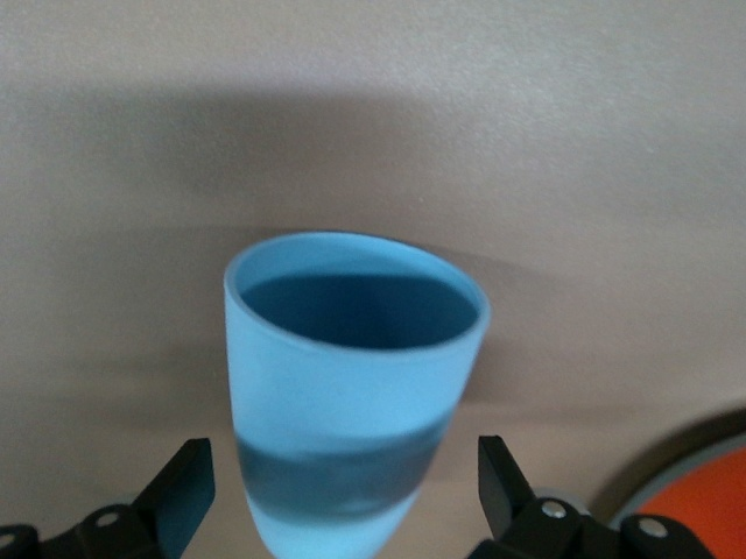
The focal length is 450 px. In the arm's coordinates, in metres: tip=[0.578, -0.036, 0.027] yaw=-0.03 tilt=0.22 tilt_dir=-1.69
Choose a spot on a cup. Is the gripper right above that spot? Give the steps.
Cup: at (356, 331)
Spot straight below the gripper: (346, 445)
Offset right in the picture ≈ 0.003 m
Offset up in the picture ≈ 0.034 m
Picture right, in the arm's axes = (cos(yaw), sin(yaw)) = (cos(-0.03), sin(-0.03)) = (1.000, -0.030)
Picture up, in the arm's axes = (-sin(yaw), cos(yaw)) = (0.030, 1.000)
Move = offset right × picture right + offset up × picture up = 0.003 × (1.000, -0.030) + 0.034 × (0.030, 1.000) = (0.004, 0.034) m
New position = tip + move = (0.578, -0.036) + (0.004, 0.034) = (0.582, -0.002) m
Distance to move = √(0.004² + 0.034²) = 0.034 m
Lined up (within 0.02 m)? 0.034 ≥ 0.02, so no
